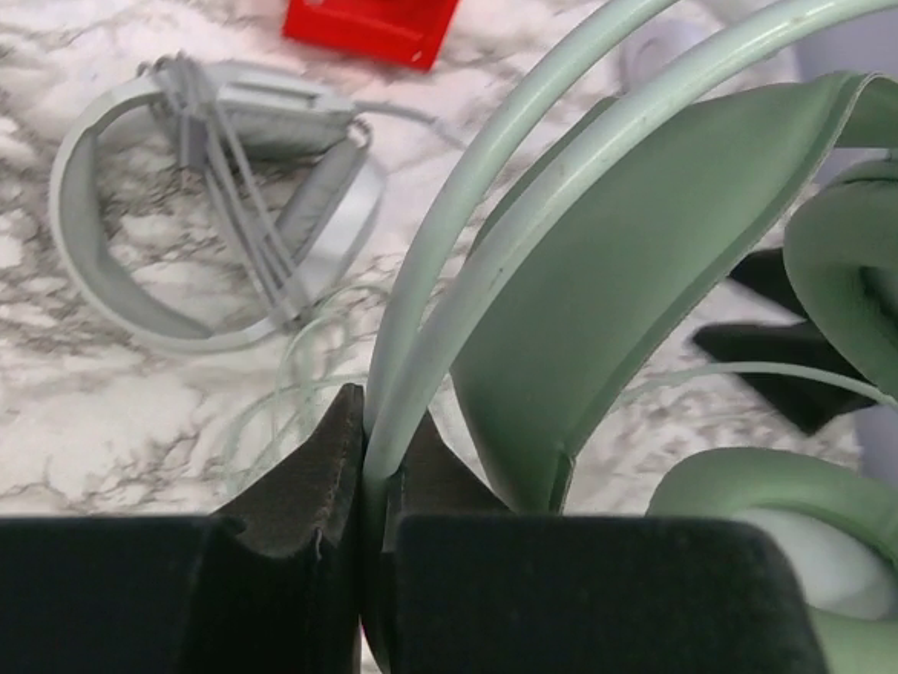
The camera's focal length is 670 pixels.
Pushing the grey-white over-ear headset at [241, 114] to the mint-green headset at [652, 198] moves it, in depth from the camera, closer
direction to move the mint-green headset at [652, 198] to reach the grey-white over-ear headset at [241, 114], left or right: left
